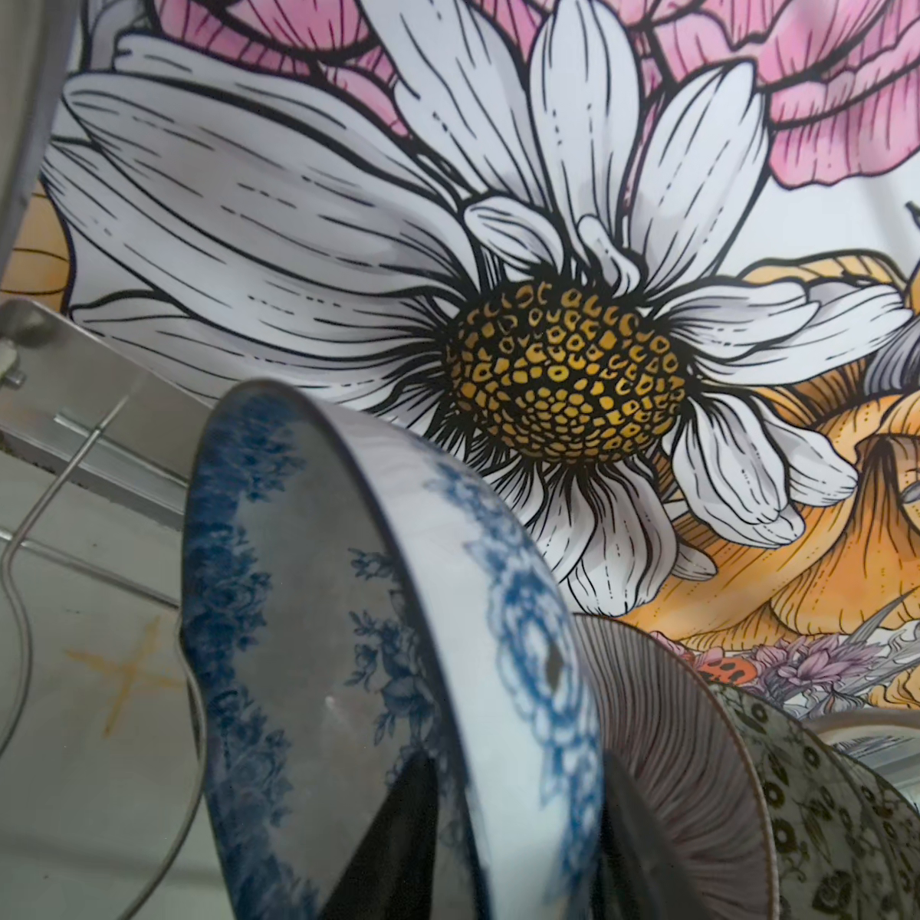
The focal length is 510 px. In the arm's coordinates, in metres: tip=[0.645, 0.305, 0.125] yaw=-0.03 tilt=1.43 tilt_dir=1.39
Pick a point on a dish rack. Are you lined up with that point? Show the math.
Dish rack: pixel (18, 385)
Going straight down, the gripper lands at: (296, 885)
Gap right in the image ≈ -0.110 m
Gap up in the image ≈ 0.069 m
Image right, in the arm's axes = (cos(yaw), sin(yaw)) = (cos(-0.03), sin(-0.03)) = (1.000, -0.030)
Image up, in the arm's axes = (-sin(yaw), cos(yaw)) = (0.030, 1.000)
Move = gap right * image right + gap up * image up = -0.110 * (1.000, -0.030) + 0.069 * (0.030, 1.000) = (-0.108, 0.072) m
Target = tip + move = (0.645, 0.305) + (-0.108, 0.072) = (0.537, 0.377) m
Length of the move = sqrt((-0.108)^2 + 0.072^2) = 0.130 m
Lined up (within 0.02 m)? 0.130 >= 0.02, so no
